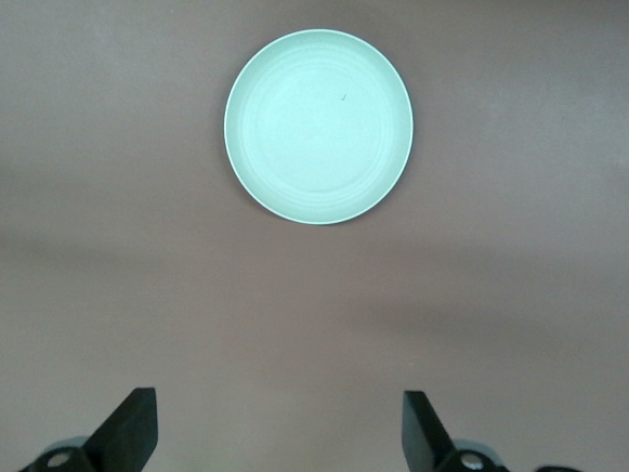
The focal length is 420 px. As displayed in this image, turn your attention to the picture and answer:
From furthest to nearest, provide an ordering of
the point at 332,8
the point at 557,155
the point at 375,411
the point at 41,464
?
the point at 375,411 > the point at 557,155 > the point at 332,8 > the point at 41,464

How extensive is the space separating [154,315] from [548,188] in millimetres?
561

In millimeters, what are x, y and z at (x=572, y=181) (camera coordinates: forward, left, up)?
(545, -335, 71)

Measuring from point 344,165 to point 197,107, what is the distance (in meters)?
0.197

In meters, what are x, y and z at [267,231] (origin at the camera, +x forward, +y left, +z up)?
(0.559, 0.062, 0.006)

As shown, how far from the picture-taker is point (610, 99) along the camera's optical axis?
52.3 centimetres

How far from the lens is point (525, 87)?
51.9 cm

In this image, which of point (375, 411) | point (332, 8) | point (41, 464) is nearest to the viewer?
point (41, 464)

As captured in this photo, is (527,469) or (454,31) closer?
(454,31)

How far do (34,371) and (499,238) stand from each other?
2.280 ft

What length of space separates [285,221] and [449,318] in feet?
0.882

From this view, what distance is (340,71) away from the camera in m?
0.509

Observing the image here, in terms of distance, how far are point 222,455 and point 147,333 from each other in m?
0.229

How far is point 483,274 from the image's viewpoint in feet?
1.882

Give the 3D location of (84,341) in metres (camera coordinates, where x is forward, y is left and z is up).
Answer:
(0.596, 0.333, -0.153)

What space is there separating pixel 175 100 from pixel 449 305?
45.3 centimetres

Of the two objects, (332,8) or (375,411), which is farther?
(375,411)

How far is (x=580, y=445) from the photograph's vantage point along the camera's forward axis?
636 millimetres

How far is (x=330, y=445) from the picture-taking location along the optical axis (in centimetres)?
63.8

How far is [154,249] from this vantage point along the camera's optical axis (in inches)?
22.22

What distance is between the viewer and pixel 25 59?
20.00 inches

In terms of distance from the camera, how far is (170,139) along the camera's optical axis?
0.531 m
